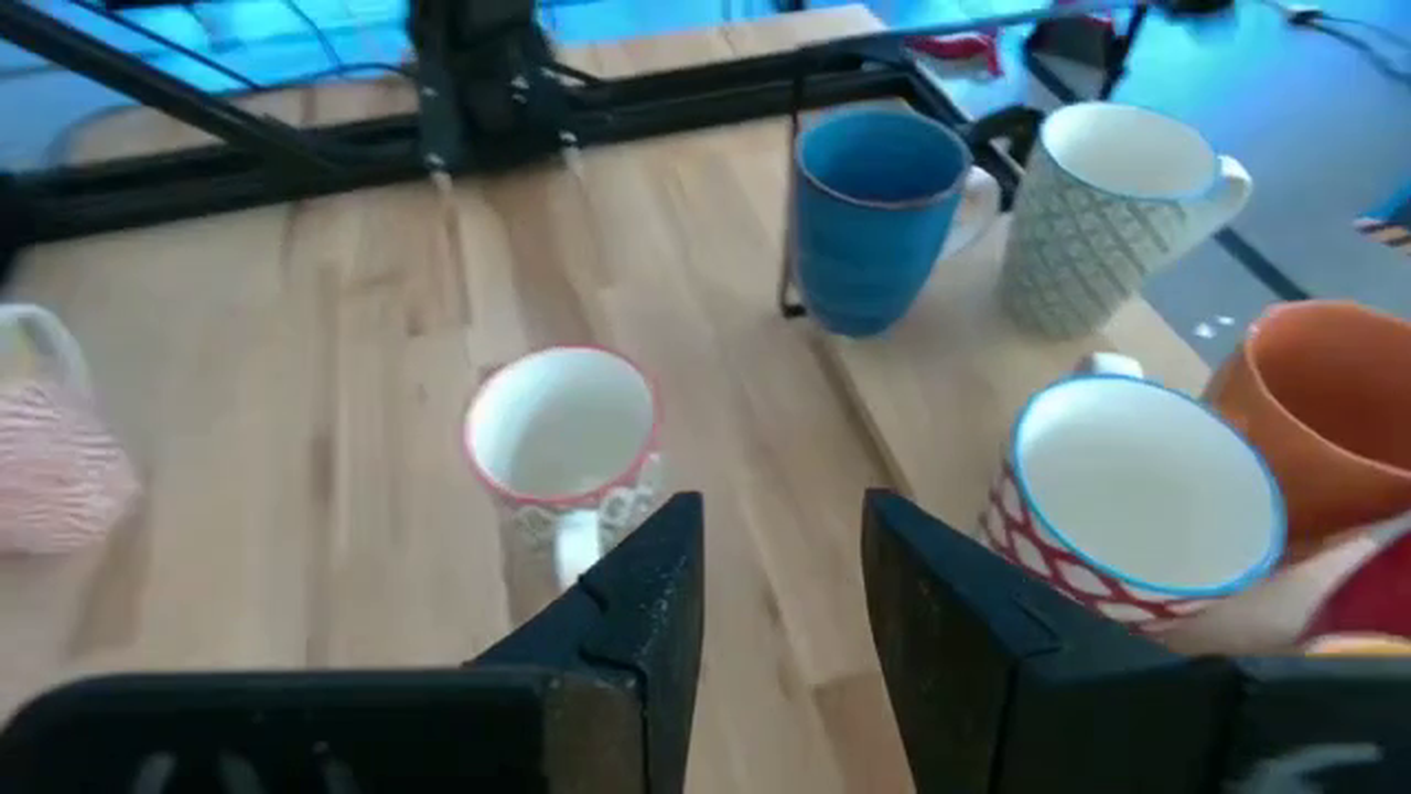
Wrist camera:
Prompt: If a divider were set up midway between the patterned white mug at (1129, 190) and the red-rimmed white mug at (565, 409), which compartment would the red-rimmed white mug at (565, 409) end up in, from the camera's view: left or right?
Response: Left.

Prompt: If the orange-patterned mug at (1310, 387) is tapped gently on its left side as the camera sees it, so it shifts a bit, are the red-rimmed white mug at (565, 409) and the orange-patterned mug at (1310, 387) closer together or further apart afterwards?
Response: Further apart.

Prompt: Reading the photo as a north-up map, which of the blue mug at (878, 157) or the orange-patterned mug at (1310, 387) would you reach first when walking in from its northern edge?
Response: The blue mug.

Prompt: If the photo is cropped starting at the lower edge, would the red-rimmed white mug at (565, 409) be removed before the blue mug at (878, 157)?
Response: Yes.

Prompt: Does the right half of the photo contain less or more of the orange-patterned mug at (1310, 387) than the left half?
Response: More.

